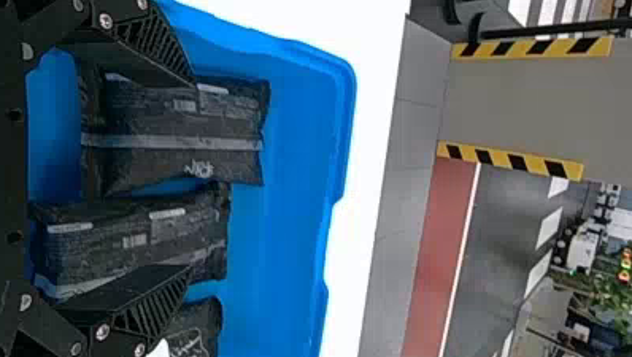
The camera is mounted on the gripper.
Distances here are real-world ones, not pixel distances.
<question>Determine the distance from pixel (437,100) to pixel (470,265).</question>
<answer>205.9 cm.</answer>
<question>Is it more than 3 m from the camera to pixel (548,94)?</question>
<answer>No.</answer>
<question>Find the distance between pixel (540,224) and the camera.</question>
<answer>579.9 cm.</answer>
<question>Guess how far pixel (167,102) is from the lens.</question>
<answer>22.3 cm.</answer>
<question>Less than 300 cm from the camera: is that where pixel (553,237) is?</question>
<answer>No.</answer>
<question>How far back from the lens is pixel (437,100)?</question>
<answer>219.0 cm.</answer>
